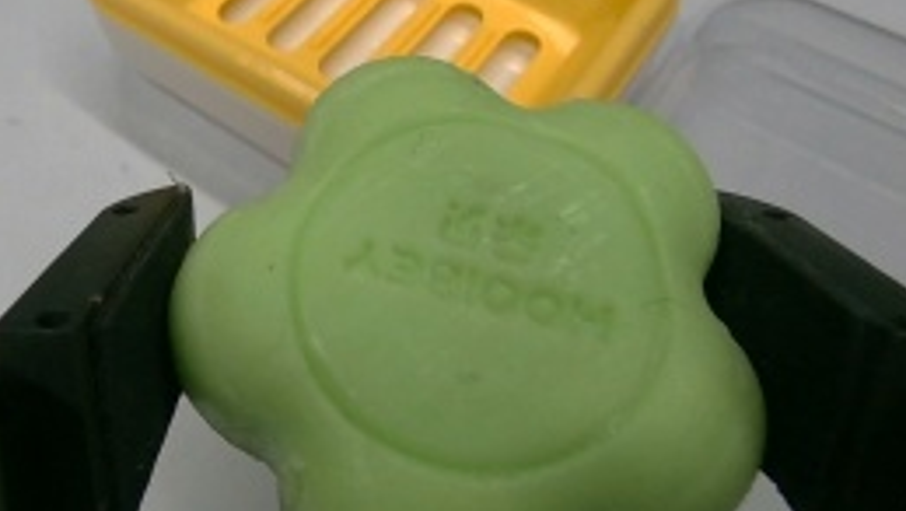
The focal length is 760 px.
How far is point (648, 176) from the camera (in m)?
0.078
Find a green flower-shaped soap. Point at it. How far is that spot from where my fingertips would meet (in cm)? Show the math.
Where the fingertips would meet: pixel (433, 253), depth ~ 11.2 cm
Green flower-shaped soap: pixel (459, 351), depth ~ 6.9 cm
Ahead = object depth - fingertip depth = 6.9 - 11.2 = -4.3 cm
Right of the fingertips ~ -0.1 cm
Down from the fingertips ~ 0.6 cm
Straight-line distance = sqrt(ahead**2 + right**2 + down**2) = sqrt((-4.3)**2 + (-0.1)**2 + 0.6**2) = 4.3 cm
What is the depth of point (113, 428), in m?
0.070
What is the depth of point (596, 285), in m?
0.070
